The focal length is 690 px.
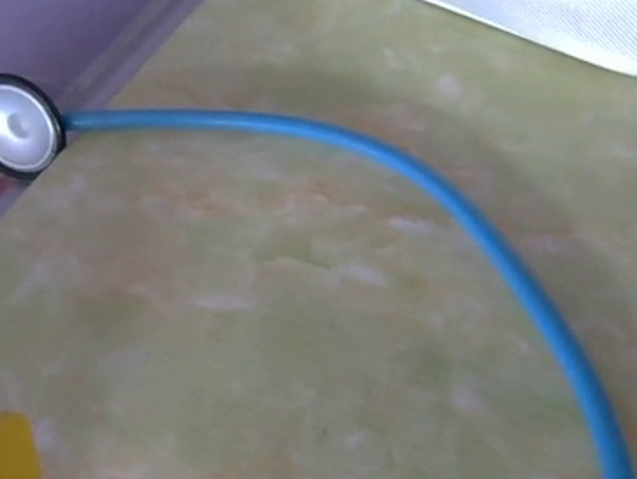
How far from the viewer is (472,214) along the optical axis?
0.238 meters

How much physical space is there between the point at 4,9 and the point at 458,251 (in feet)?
0.787

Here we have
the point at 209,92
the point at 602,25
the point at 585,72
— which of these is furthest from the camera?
the point at 209,92

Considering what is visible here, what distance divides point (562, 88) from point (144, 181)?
172 mm

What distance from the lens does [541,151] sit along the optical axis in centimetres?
25.6

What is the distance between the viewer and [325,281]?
0.240 meters

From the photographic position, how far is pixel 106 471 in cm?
21.6

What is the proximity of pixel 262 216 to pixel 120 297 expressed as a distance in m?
0.057

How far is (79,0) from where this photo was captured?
0.358m

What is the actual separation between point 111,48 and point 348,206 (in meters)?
0.191

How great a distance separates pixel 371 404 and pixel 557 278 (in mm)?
75

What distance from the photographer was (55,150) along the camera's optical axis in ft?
0.943

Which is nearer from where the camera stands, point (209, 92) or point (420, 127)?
point (420, 127)

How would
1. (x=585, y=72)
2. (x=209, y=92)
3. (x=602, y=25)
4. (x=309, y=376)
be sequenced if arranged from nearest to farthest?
(x=309, y=376)
(x=602, y=25)
(x=585, y=72)
(x=209, y=92)

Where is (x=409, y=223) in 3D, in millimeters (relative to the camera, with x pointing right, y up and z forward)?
(33, 6, 247)

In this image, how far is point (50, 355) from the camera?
0.788 feet

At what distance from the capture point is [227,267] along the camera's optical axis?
248 millimetres

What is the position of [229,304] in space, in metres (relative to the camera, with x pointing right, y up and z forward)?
(-0.030, -0.022, 0.240)

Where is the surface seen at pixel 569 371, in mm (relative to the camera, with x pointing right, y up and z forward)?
(75, -39, 205)

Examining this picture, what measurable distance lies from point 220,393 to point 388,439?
0.181 feet

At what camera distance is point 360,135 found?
0.868 ft

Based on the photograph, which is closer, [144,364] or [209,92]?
[144,364]
